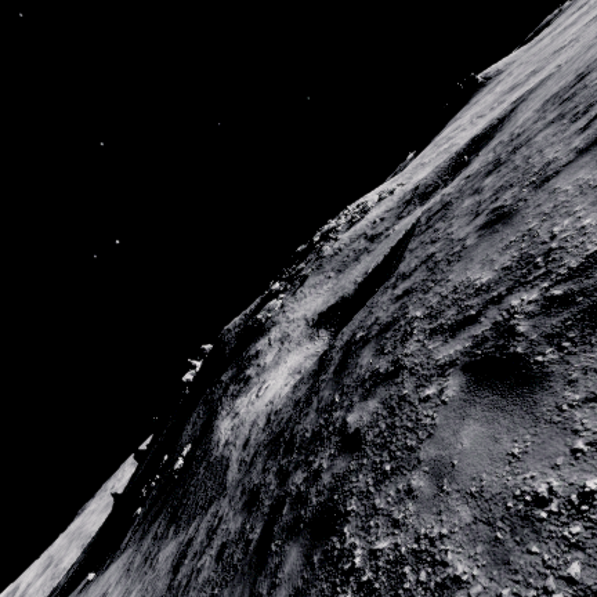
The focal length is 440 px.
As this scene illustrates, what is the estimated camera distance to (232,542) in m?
7.33

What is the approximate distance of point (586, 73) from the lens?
10.2 meters

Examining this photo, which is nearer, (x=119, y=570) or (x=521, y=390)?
(x=521, y=390)

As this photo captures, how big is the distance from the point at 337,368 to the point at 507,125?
49.1 feet

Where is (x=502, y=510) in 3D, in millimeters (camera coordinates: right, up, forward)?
(1156, -1201, 2304)

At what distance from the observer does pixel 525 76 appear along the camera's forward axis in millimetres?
38595

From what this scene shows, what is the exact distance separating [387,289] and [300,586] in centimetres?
756

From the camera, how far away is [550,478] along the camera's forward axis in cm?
217

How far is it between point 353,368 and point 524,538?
5.96 m

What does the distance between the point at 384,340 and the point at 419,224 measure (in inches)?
307

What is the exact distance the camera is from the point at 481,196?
30.3ft

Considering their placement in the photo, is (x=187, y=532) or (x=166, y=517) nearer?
(x=187, y=532)

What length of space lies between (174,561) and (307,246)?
34.5 m

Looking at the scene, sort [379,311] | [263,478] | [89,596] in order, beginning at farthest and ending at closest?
[89,596] > [379,311] > [263,478]

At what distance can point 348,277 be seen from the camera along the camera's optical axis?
86.4 ft

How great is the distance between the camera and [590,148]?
18.5ft

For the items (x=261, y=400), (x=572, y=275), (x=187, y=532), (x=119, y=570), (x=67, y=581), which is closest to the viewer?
(x=572, y=275)

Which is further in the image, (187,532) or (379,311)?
(187,532)

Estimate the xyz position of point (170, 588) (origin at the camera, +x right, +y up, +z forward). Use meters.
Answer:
(-2.76, -6.32, 9.26)

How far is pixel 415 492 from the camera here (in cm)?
324

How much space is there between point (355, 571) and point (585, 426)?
82.0 inches

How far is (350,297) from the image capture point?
879 inches

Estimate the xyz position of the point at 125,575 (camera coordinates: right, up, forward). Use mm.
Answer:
(-6870, -11098, 17173)
